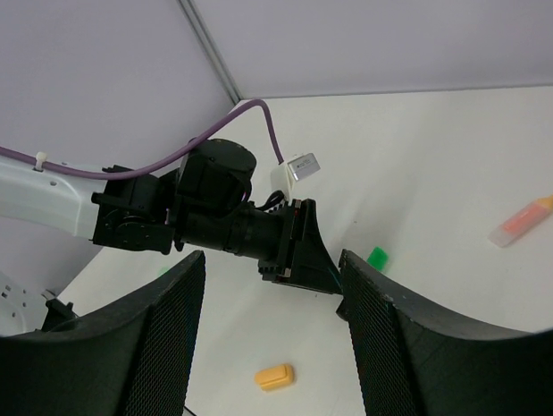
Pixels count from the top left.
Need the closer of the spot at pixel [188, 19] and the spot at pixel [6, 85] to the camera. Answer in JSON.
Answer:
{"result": "spot at pixel [6, 85]"}
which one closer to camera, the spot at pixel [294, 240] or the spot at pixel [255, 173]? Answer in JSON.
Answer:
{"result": "spot at pixel [294, 240]"}
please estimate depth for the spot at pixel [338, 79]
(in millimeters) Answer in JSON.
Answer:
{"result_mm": 859}
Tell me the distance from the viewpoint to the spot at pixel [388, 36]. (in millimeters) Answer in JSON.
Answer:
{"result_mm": 717}
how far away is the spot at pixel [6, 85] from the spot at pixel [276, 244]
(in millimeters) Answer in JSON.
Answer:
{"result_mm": 638}
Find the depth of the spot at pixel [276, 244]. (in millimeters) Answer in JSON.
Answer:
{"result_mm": 399}
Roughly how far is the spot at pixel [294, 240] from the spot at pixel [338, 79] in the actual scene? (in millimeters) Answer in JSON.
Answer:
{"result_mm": 594}
